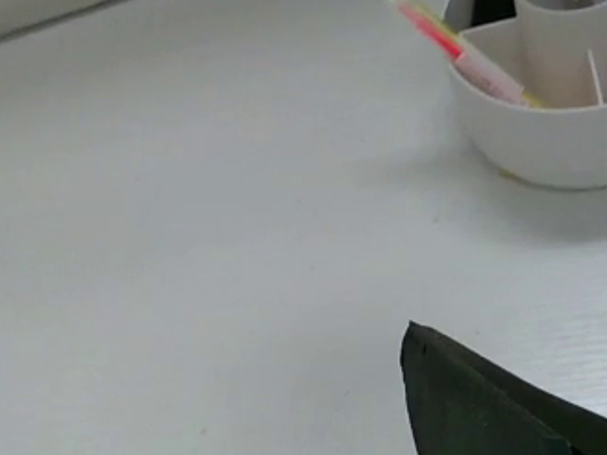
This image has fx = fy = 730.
<question>Which one's further back, the point at 341,195 or the point at 345,446? Tell me briefly.</question>
<answer>the point at 341,195</answer>
<question>Tell me which of the point at 210,32 and the point at 533,208 is more distant from the lens. Tell me briefly.</question>
<answer>The farther one is the point at 210,32.</answer>
<question>Is the point at 4,409 or the point at 346,450 the nearer one? Tell me briefly.</question>
<answer>I'd say the point at 346,450.</answer>
